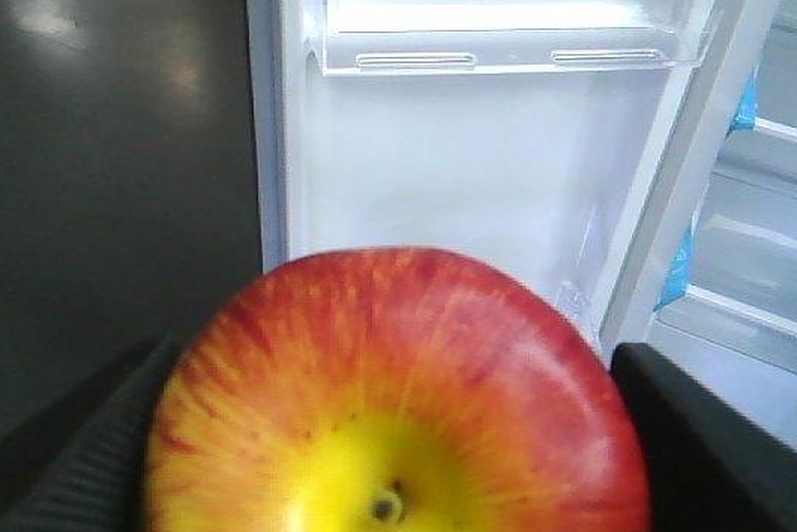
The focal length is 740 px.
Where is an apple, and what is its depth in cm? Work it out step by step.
Location: (393, 429)
Edges: (155, 420), (629, 420)
Apparent span = 629 − 155 = 474 px
Physical span ≈ 5.9 cm
Distance from the camera = focal length × physical span ÷ apparent span = 740 × 5.9 ÷ 474 = 9.2 cm
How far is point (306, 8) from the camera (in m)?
0.496
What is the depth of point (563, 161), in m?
0.651
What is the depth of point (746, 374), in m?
1.290
